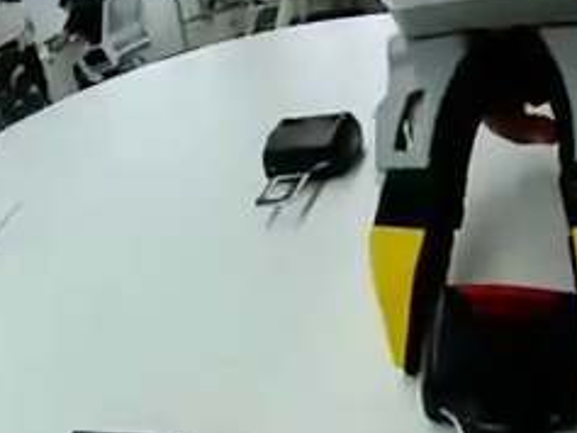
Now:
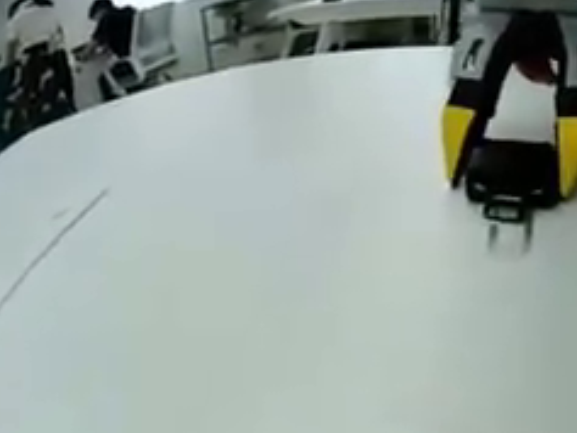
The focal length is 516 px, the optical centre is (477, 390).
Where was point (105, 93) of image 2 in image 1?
[80, 82]
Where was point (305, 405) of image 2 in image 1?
[89, 371]
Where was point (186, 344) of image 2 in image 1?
[34, 328]
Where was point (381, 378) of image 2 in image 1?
[143, 344]
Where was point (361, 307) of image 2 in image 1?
[152, 284]
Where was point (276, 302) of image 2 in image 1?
[98, 287]
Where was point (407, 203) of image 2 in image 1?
[228, 181]
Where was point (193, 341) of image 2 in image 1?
[39, 326]
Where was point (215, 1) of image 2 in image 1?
out of view
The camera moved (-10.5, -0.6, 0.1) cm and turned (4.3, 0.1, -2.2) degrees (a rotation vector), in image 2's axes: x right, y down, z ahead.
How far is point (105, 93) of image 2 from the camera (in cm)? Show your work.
Same point in image 1: (80, 82)
Lens distortion: too large to triangulate
Estimated depth: about 282.3 cm
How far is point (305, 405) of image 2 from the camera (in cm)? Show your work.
Same point in image 1: (89, 371)
Lens distortion: too large to triangulate
Estimated depth: about 17.4 cm
